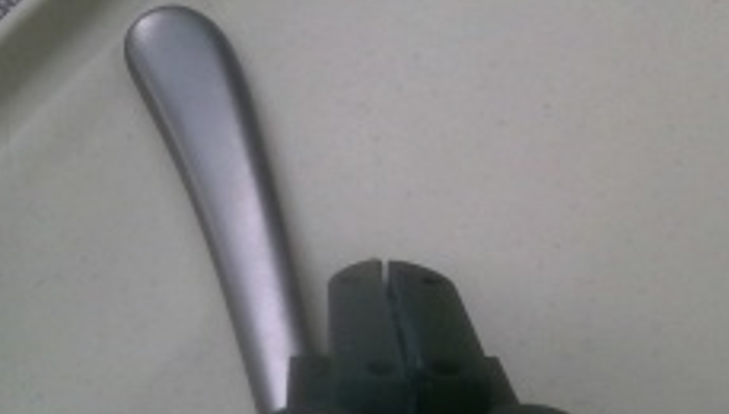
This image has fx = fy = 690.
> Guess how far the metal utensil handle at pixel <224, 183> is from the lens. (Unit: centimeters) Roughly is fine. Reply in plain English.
Close to 12 cm.
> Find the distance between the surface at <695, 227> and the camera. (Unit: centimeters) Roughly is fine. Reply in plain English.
The surface at <695, 227> sits about 12 cm away.
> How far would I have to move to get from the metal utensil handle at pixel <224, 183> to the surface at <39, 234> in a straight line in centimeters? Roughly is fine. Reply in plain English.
Looks like 3 cm.
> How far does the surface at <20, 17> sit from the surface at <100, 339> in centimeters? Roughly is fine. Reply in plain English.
Just about 6 cm.
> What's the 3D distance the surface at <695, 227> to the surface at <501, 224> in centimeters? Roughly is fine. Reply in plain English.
I'd say 3 cm.
